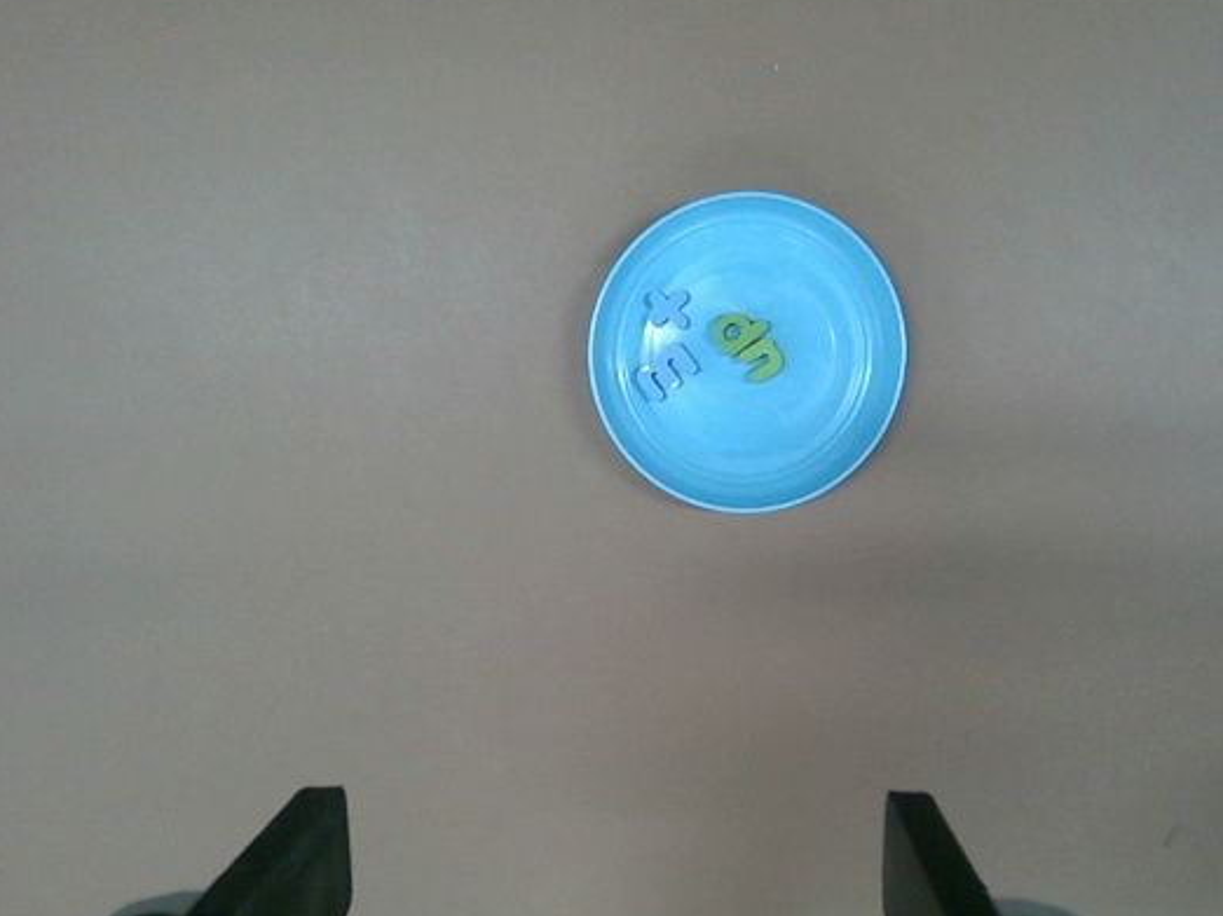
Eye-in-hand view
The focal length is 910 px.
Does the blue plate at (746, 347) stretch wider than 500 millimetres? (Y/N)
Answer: N
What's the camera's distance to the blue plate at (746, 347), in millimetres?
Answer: 587 millimetres
